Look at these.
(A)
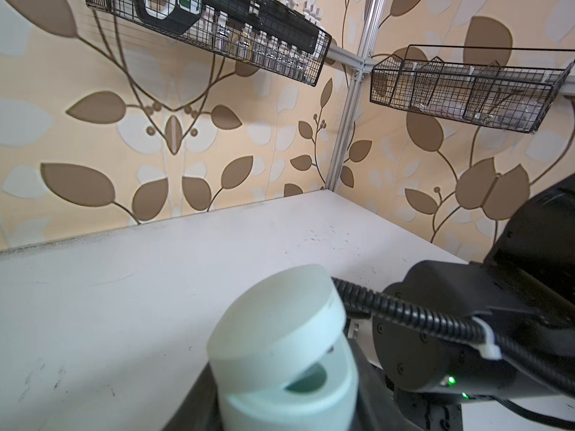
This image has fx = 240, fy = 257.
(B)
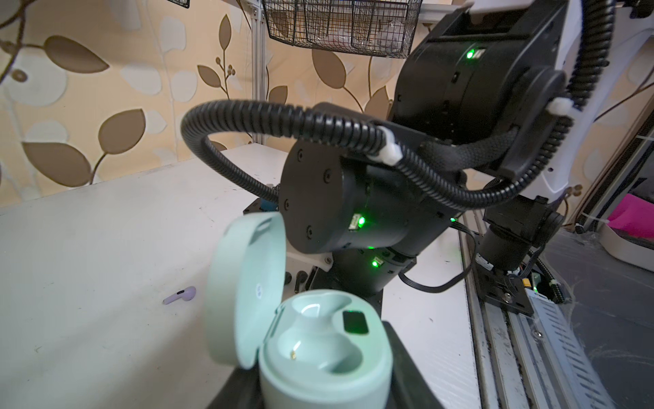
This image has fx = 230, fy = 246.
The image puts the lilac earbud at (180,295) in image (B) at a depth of 27.2 centimetres.
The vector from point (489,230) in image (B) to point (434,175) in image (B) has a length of 36.9 centimetres.
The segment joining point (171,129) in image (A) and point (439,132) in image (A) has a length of 71.2 centimetres.
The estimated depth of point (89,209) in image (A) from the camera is 47.0 centimetres.
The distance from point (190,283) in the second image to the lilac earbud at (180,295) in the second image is 2.3 centimetres.
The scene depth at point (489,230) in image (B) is 38.6 centimetres.
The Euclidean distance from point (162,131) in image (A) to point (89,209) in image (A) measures 20.2 centimetres.
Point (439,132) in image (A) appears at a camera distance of 69.4 centimetres.
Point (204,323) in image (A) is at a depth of 34.1 centimetres.
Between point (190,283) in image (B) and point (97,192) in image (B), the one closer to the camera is point (190,283) in image (B).
